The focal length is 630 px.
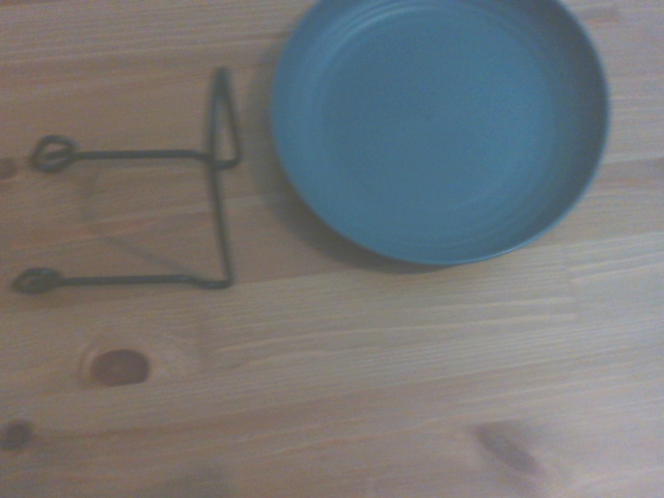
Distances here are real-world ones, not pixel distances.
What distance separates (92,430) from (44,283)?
0.085 meters

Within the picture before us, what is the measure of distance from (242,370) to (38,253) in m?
0.133

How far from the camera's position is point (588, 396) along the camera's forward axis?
34.8 cm

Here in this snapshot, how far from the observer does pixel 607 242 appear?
372 mm

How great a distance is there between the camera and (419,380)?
0.346 metres

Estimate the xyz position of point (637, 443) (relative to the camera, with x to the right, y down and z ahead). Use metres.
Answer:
(0.167, 0.101, 0.342)

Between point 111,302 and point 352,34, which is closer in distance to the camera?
point 111,302

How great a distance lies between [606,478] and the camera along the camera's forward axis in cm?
33.6

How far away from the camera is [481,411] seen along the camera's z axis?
343 mm

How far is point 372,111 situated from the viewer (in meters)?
0.382

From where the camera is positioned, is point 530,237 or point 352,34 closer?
point 530,237

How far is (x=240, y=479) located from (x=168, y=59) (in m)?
0.254

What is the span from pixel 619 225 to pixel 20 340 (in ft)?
1.137

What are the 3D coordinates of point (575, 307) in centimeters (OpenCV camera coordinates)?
(14.1, 2.9, 36.1)

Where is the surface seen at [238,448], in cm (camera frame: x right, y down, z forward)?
(-4.8, 10.1, 33.1)

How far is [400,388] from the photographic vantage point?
0.344 metres

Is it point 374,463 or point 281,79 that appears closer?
point 374,463

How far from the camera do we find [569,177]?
1.194 ft

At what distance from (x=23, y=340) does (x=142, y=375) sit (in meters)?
0.067

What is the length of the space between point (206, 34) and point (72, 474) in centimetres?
27.0

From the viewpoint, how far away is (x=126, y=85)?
387mm
